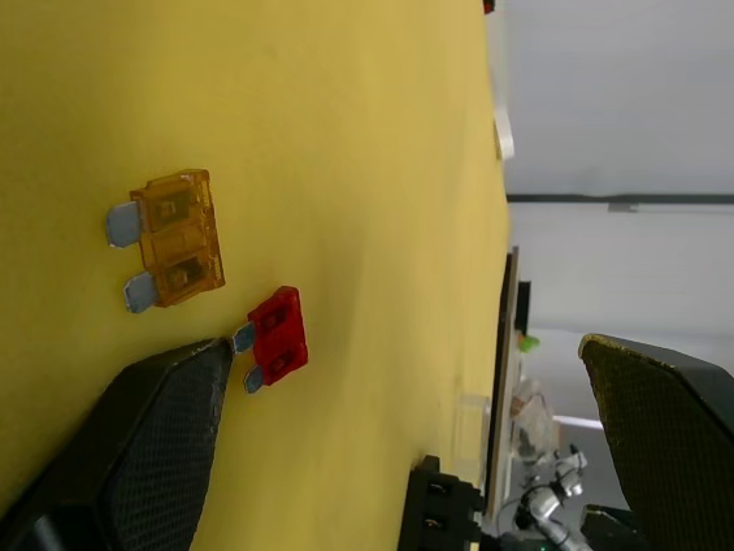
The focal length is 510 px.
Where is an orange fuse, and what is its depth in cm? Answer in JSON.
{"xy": [170, 241], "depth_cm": 8.1}
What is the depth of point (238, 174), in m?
0.101
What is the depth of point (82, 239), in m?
0.070
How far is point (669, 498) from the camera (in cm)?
7.1
